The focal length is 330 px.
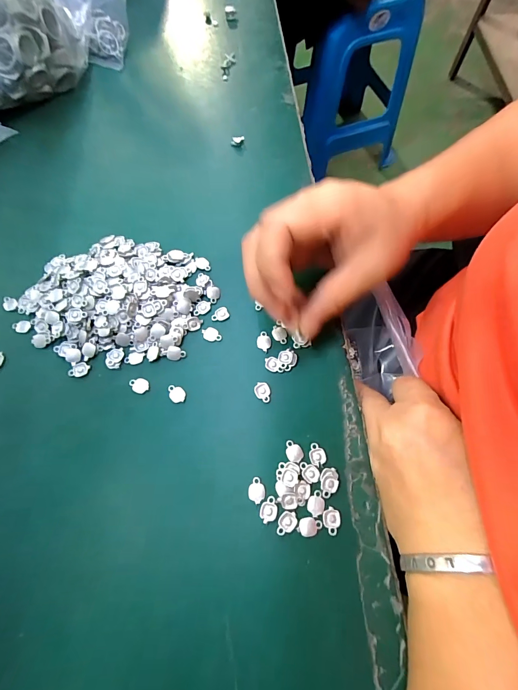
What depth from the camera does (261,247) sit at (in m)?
0.171

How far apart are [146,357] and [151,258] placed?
77 millimetres

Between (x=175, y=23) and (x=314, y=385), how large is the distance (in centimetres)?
44.7

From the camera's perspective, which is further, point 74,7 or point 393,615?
point 74,7

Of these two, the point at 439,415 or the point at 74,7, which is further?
the point at 74,7

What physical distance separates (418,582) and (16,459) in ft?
0.774

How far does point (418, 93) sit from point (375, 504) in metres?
1.745

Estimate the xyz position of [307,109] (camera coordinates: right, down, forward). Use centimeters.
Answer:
(14.9, -72.7, 103.2)

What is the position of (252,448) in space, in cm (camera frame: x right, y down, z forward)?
(-0.4, 6.5, 21.0)

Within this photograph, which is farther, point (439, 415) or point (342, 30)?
point (342, 30)

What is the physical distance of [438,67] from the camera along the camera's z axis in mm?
1427

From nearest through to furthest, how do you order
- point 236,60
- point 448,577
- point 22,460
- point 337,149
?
1. point 448,577
2. point 22,460
3. point 236,60
4. point 337,149

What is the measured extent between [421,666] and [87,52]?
55.9cm

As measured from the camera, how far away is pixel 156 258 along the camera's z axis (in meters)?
0.254

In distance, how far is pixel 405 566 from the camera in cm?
16.8

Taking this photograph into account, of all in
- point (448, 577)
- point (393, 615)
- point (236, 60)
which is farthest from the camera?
point (236, 60)

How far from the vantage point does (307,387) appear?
0.728ft

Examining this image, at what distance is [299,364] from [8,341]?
0.208 metres

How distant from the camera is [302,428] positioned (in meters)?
0.213

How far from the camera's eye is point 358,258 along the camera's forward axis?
19.1 centimetres

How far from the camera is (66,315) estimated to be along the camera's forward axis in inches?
9.37

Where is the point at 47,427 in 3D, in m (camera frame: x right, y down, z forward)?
(-0.137, 0.054, 0.216)

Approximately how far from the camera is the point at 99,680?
6.80 inches
